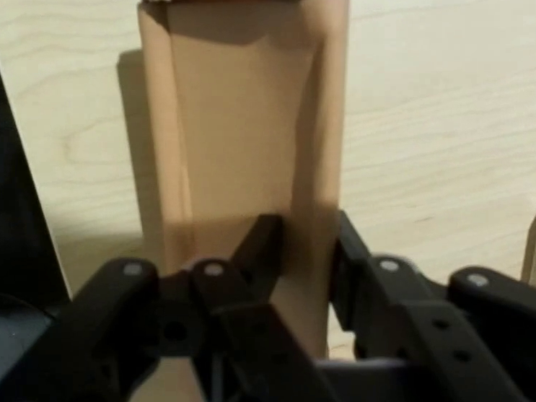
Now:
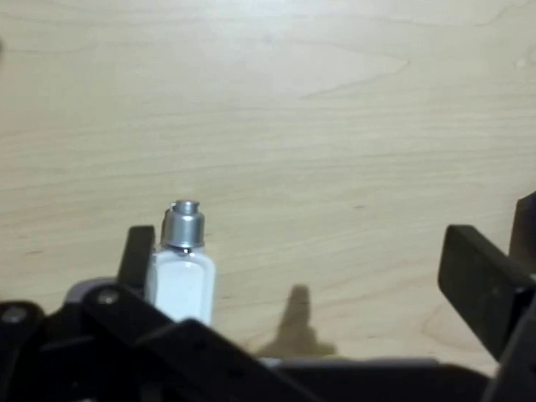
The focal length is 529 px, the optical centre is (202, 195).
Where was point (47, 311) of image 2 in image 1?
[432, 275]
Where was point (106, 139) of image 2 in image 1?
[503, 95]
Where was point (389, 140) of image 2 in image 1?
out of view
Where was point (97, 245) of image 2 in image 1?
[485, 205]
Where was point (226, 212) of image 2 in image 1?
out of view
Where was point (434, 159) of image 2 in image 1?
out of view
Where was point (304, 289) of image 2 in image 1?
out of view
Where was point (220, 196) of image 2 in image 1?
out of view
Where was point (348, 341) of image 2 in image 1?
out of view
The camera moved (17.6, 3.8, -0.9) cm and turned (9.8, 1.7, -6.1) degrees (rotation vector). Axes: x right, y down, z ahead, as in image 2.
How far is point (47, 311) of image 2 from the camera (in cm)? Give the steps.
Match in image 1: (432, 275)
Lens distortion: small
Corrected for the turn = (432, 275) rotated by (-9.8, -1.7, 6.1) degrees = (409, 394)
Shift in x = 409 - 47 = 362 px
Pixels from centre = 409 - 202 = 207 px
Depth = (focal length × move right - pixels from centre × move ahead) / shift = (529 × 17.6 - 207 × (-0.9)) / 362 = (9310.4 - (-186.3)) / 362 = 9496.7 / 362 = 26.2 cm
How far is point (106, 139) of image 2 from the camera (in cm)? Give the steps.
Match in image 1: (503, 95)
Lens distortion: small
Corrected for the turn = (503, 95) rotated by (-9.8, -1.7, 6.1) degrees = (483, 218)
Shift in x = 483 - 106 = 377 px
Pixels from centre = 483 - 202 = 281 px
Depth = (focal length × move right - pixels from centre × move ahead) / shift = (529 × 17.6 - 281 × (-0.9)) / 377 = (9310.4 - (-252.9)) / 377 = 9563.3 / 377 = 25.4 cm
